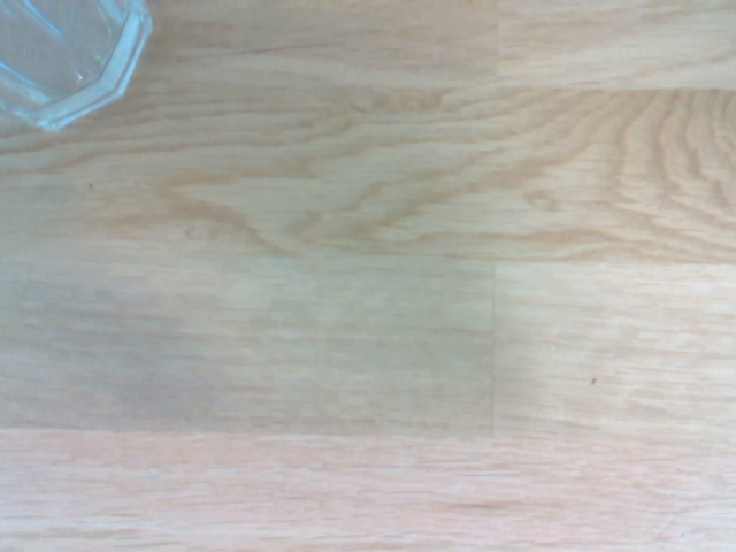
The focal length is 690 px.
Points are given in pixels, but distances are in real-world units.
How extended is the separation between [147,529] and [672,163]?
7.21 inches

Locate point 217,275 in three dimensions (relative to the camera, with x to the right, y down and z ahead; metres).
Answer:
(-0.044, -0.001, 0.203)

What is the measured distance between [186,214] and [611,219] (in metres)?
0.12

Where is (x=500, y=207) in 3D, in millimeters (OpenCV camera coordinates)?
(39, -20, 203)

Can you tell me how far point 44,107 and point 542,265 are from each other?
0.14m

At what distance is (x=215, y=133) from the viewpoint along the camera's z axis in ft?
0.67

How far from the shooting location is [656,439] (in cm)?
20.0

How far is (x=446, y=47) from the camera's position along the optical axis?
205 millimetres

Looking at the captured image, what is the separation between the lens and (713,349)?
0.659 ft

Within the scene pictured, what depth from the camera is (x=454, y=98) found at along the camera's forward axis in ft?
0.67

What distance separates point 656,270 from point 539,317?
36 mm

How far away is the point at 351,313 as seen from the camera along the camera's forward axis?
0.20m

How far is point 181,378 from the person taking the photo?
0.20 m

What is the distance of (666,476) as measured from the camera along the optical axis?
200 mm

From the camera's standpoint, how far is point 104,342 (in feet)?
0.66

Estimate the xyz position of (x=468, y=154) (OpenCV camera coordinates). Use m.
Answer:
(0.030, -0.036, 0.204)

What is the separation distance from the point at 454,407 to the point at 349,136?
8.5 cm

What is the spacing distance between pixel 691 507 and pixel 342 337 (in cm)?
11.0
